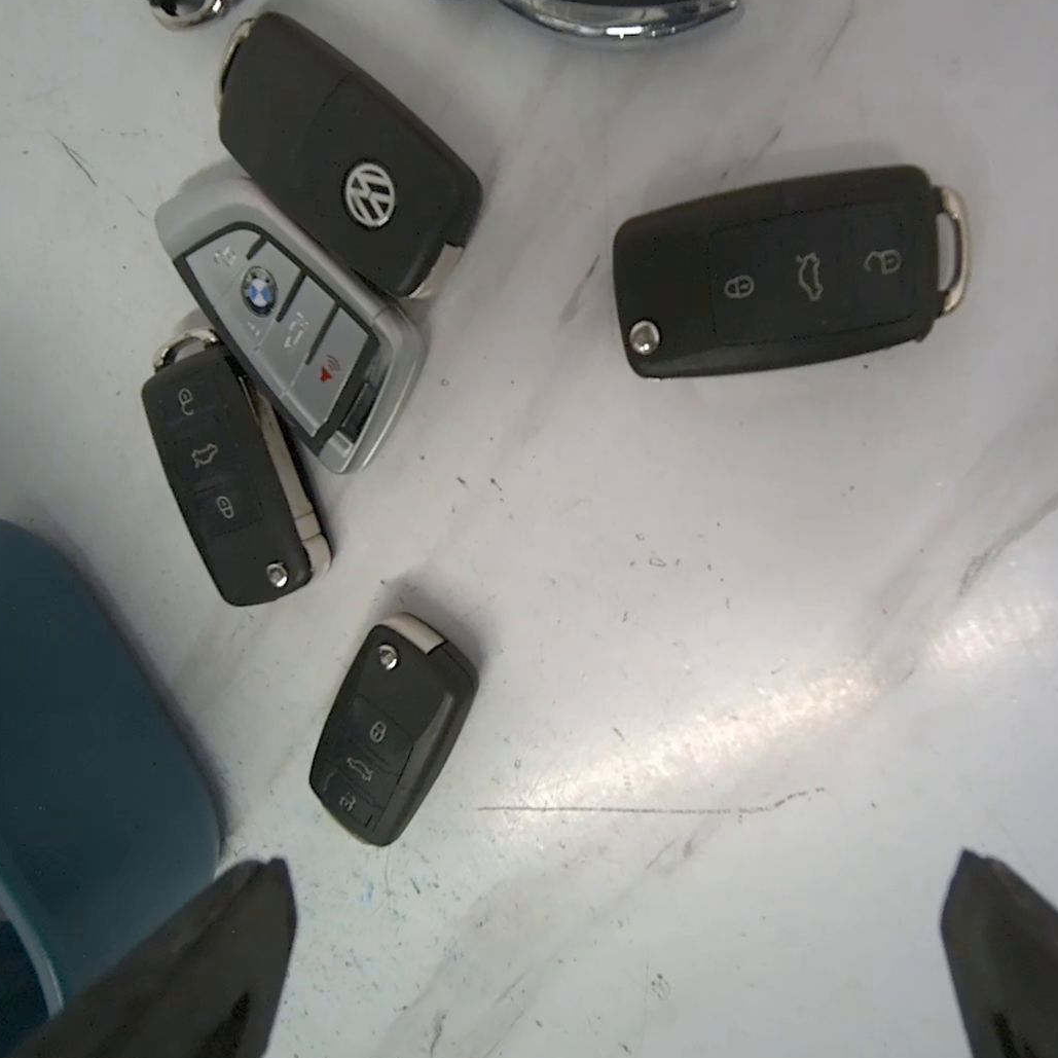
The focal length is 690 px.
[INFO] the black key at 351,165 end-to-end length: 67 mm
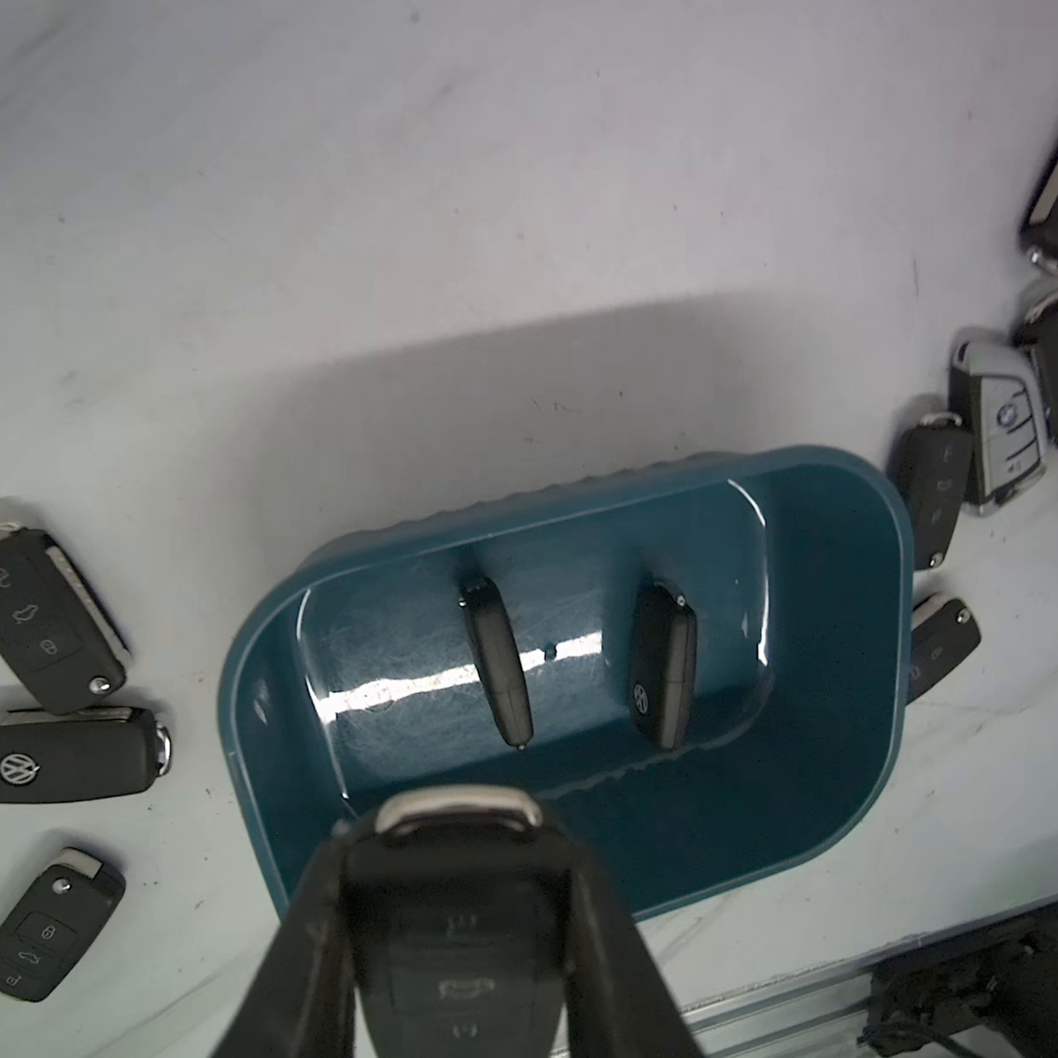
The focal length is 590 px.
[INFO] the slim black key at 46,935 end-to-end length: 68 mm
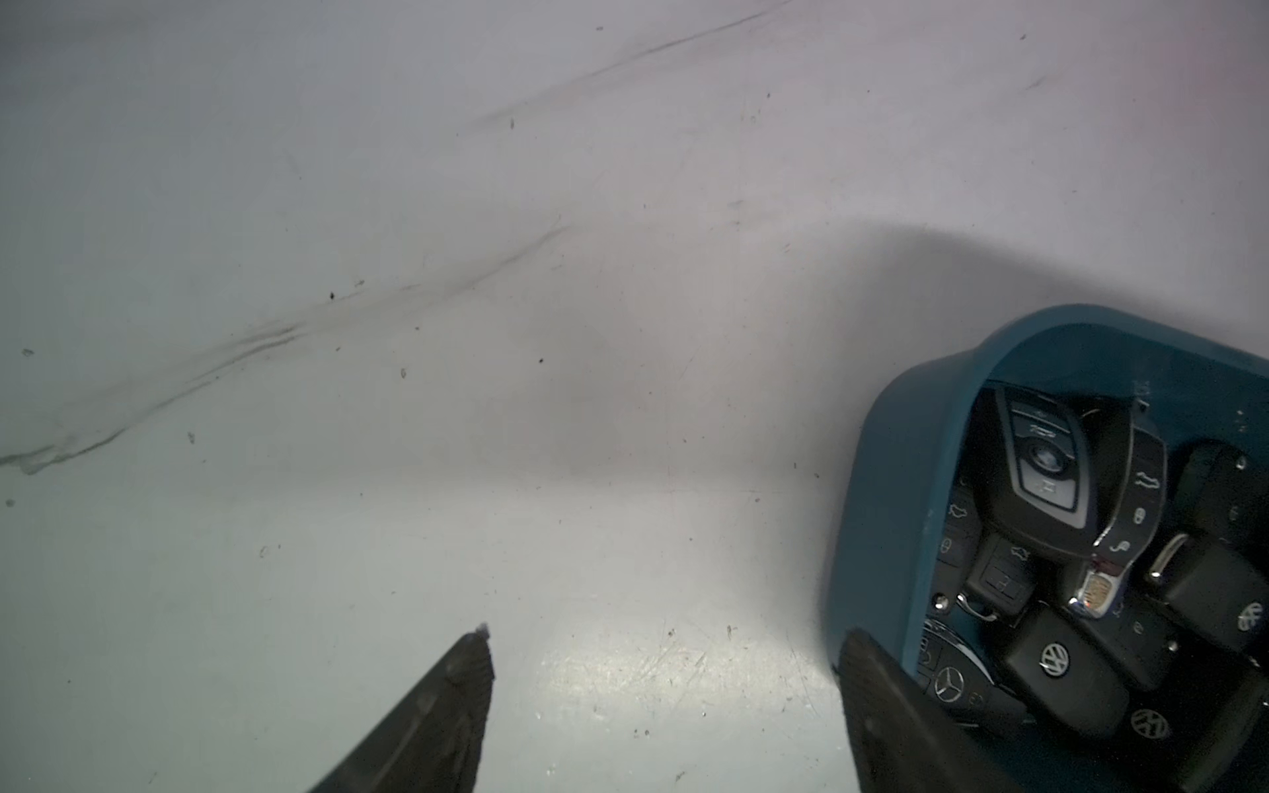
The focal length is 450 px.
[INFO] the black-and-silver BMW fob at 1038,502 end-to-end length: 63 mm
